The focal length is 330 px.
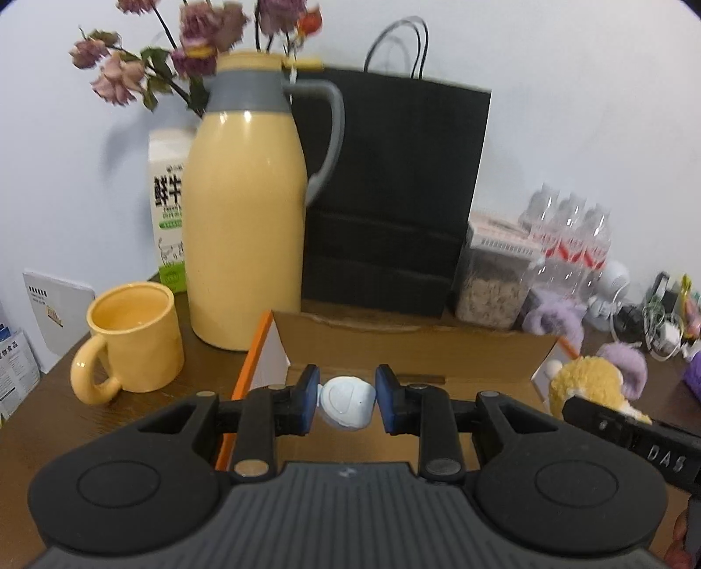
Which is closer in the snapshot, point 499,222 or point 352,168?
point 352,168

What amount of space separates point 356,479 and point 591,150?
635mm

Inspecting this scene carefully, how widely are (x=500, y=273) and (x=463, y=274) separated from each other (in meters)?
0.053

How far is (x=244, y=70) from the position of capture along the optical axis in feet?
0.788

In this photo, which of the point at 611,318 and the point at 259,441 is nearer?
the point at 259,441

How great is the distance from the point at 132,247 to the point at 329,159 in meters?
0.554

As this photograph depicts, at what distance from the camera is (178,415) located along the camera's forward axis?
0.083 meters

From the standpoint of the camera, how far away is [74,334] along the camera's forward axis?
0.744 meters

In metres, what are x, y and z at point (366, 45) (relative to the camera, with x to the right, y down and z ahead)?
(0.028, -0.381, 0.400)

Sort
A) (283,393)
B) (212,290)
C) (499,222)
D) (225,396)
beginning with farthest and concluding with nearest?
(499,222), (212,290), (225,396), (283,393)

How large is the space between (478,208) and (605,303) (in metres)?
0.334

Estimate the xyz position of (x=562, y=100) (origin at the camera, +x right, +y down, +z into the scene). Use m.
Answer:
(0.361, -0.324, 0.393)

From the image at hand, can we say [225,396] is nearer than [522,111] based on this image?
Yes

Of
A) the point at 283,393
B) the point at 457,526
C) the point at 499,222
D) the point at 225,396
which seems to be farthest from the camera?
the point at 499,222

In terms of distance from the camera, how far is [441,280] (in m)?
0.441

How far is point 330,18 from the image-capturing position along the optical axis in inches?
14.94

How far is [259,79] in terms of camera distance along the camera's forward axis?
0.814 feet

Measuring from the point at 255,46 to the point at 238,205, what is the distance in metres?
0.238

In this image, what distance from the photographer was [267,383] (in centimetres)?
25.4

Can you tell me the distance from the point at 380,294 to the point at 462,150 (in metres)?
0.226

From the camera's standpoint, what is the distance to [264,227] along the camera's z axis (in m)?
0.299

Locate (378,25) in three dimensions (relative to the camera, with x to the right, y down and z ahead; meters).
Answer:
(0.046, -0.414, 0.381)

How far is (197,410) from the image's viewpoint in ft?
0.273
